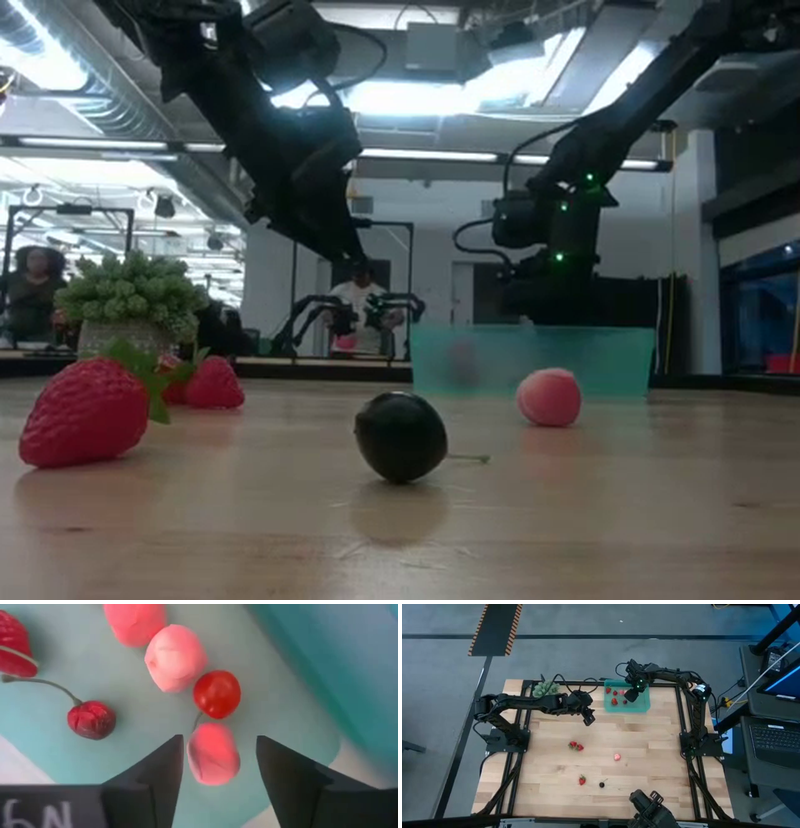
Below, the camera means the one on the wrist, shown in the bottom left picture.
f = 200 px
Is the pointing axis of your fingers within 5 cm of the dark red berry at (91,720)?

No.

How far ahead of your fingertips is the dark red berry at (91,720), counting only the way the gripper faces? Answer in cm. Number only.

0.8

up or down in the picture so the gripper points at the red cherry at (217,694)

up

